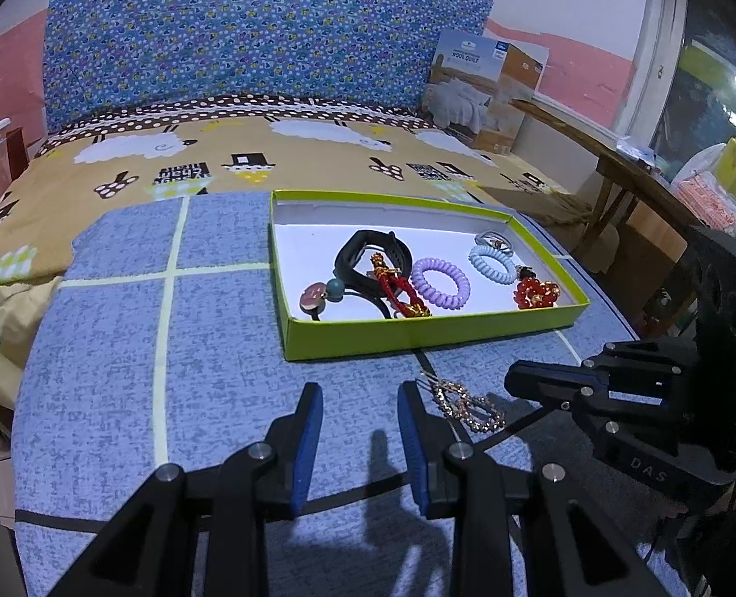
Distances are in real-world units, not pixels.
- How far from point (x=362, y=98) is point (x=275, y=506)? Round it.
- About 149 cm, straight-line.
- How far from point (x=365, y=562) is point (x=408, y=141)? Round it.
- About 106 cm, straight-line.
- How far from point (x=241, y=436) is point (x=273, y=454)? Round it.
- About 7 cm, straight-line.
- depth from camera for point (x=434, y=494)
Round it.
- Point (x=434, y=494) sits about 7 cm away.
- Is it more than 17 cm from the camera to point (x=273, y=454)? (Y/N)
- N
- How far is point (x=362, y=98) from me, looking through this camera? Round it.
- Roughly 121 cm from the viewpoint.
